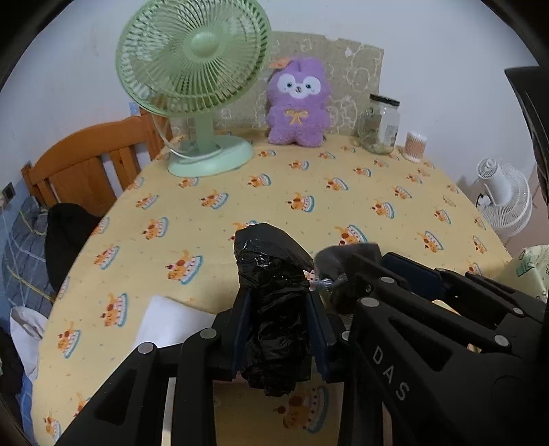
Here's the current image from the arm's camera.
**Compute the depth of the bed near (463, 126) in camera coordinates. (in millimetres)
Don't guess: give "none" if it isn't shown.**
none

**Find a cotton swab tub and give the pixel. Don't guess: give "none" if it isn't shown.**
(416, 146)

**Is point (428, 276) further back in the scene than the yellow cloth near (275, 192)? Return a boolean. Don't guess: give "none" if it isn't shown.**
False

